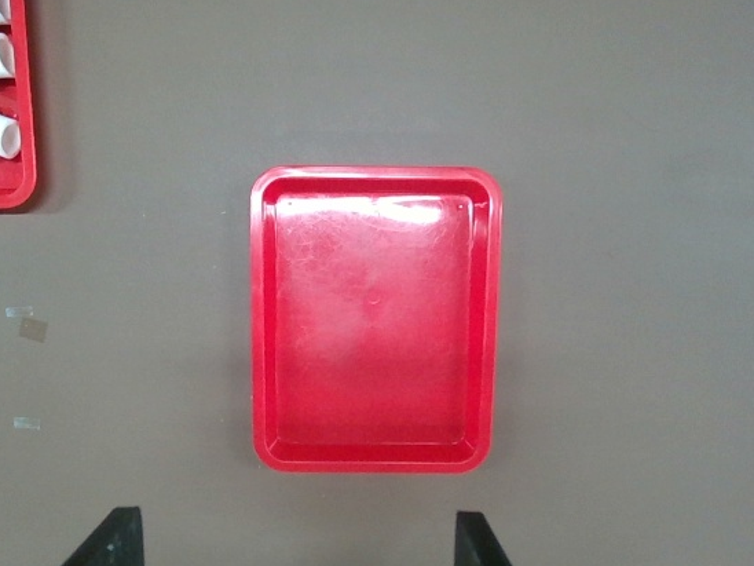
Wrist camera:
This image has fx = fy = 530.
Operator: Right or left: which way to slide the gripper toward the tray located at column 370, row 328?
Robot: right
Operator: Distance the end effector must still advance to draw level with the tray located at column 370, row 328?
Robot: I'd say 44.3 centimeters.
